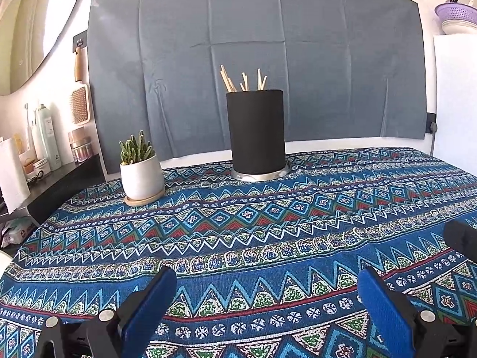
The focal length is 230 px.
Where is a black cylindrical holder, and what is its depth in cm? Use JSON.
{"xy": [256, 132], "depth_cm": 37.6}
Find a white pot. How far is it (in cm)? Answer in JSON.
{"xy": [141, 172], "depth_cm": 32.5}
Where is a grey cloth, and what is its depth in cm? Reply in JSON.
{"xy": [259, 58], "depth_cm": 51.8}
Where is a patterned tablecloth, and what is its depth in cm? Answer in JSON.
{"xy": [266, 223], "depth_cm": 27.8}
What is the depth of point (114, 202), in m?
0.368
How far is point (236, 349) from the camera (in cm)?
13.2
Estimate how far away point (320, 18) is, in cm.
48.3
